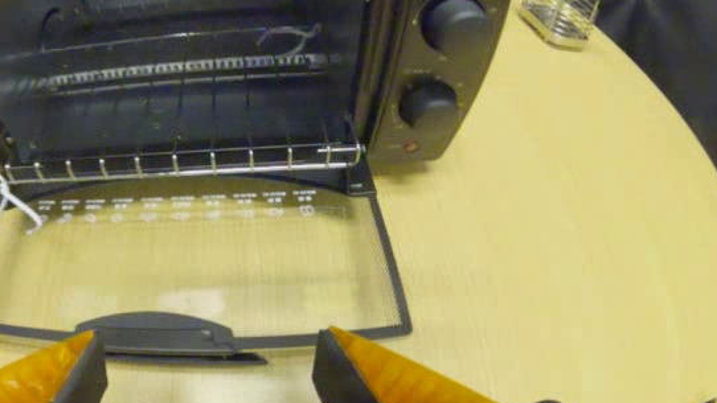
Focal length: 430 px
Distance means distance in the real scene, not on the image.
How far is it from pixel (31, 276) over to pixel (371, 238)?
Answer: 22.7 cm
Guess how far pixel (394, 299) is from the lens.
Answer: 25.0 cm
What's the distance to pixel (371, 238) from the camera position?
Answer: 28.0 cm
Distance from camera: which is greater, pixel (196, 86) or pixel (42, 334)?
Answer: Pixel (196, 86)
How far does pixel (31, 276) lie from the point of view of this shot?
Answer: 21.2 cm
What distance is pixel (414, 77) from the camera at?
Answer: 22.7 cm
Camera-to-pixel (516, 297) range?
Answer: 26.8 cm
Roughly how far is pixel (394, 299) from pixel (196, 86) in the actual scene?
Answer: 21.6 cm
